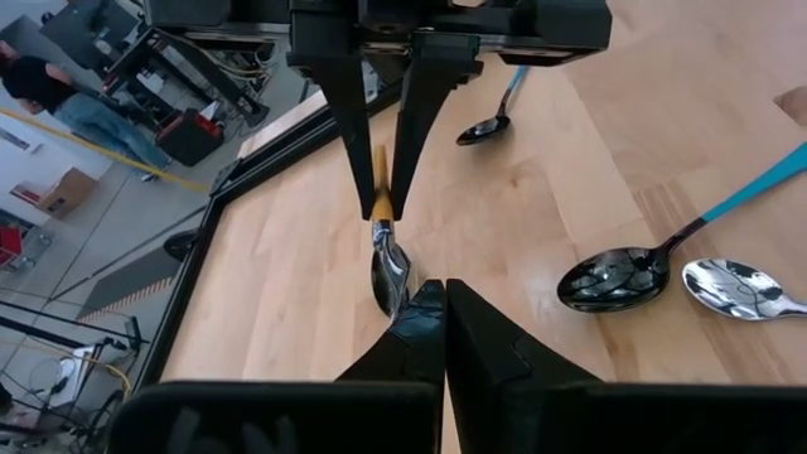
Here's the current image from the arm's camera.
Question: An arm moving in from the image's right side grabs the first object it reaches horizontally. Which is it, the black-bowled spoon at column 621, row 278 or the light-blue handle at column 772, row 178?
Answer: the light-blue handle

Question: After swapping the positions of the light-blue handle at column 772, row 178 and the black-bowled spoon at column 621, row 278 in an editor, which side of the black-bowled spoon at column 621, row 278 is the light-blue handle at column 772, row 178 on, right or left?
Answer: left

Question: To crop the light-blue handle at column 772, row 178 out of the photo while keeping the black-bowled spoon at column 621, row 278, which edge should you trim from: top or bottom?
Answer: top

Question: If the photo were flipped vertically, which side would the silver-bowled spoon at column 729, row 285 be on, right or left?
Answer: right

